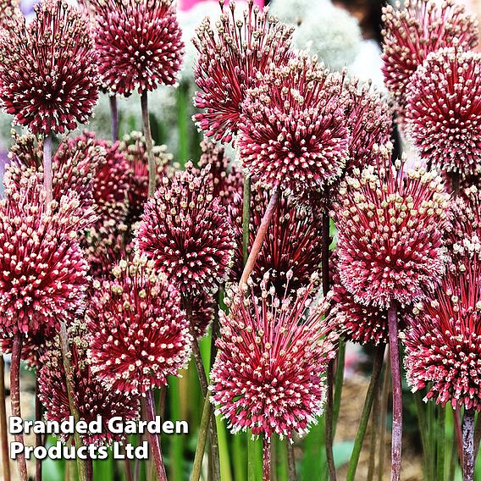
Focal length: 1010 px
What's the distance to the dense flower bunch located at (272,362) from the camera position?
approx. 45.0 cm
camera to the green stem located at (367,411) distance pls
approx. 50.9 cm
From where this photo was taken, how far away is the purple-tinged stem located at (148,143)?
approx. 52.9 cm
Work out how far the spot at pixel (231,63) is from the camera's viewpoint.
approx. 49.4 cm
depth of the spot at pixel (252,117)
approx. 46.9 cm
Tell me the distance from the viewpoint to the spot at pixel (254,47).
approx. 49.5 cm
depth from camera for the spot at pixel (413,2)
approx. 59.5 cm
